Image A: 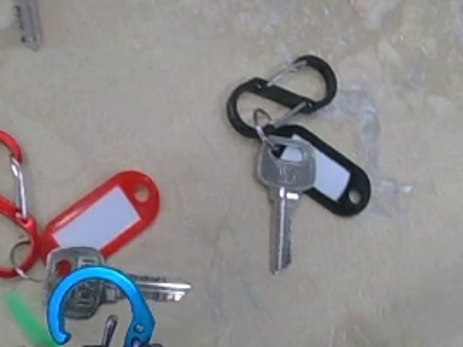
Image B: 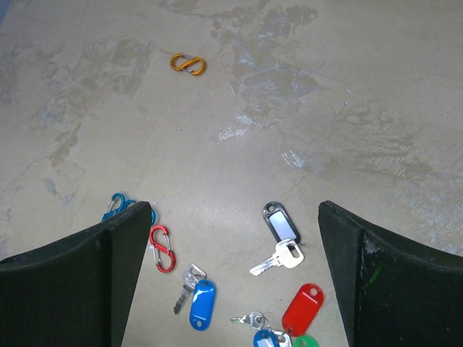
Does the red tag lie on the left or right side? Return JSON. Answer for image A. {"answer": "left"}
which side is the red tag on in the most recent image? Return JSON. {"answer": "right"}
